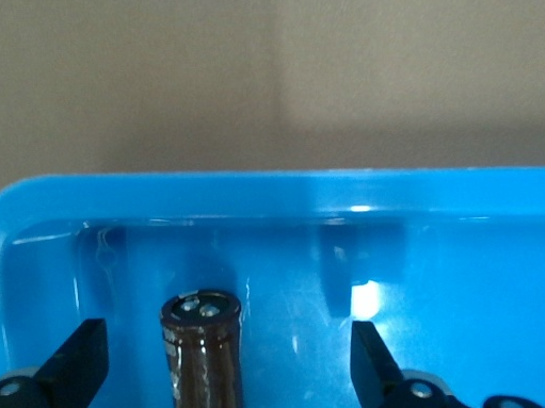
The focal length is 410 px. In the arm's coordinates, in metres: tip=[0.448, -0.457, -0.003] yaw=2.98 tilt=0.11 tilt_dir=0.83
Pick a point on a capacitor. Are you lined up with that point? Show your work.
Capacitor: at (204, 376)
Spot straight below the gripper: (229, 343)
Offset right in the image ≈ -0.006 m
Offset up in the image ≈ 0.001 m
Image right, in the arm's axes = (cos(yaw), sin(yaw)) = (cos(2.98), sin(2.98)) = (-0.987, 0.161)
Image up, in the arm's axes = (-sin(yaw), cos(yaw)) = (-0.161, -0.987)
Move = offset right · image right + offset up · image up = -0.006 · (-0.987, 0.161) + 0.001 · (-0.161, -0.987) = (0.006, -0.002) m
Goal = tip + move = (0.448, -0.457) + (0.006, -0.002) = (0.454, -0.459) m
Length of the move = √(0.006² + (-0.002)²) = 0.006 m
Lined up (within 0.02 m)? 0.006 < 0.02, so yes
